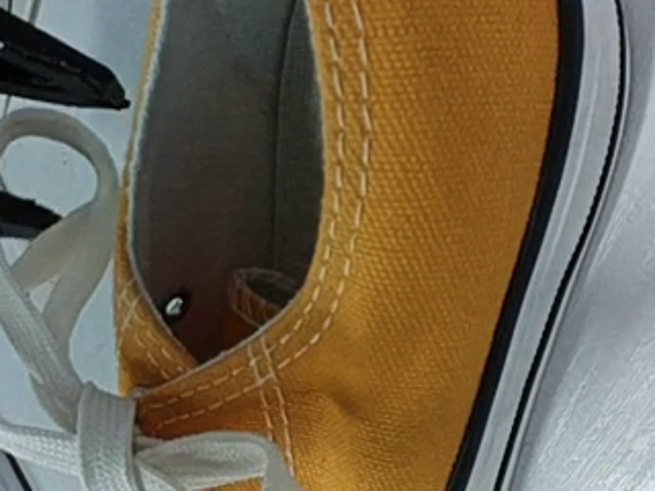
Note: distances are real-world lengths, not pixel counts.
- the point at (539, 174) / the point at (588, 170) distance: 12 millimeters
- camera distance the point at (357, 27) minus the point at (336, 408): -32 millimeters
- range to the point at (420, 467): 113 millimeters
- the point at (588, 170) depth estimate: 101 millimeters
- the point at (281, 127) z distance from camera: 131 millimeters
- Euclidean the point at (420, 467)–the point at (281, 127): 66 millimeters
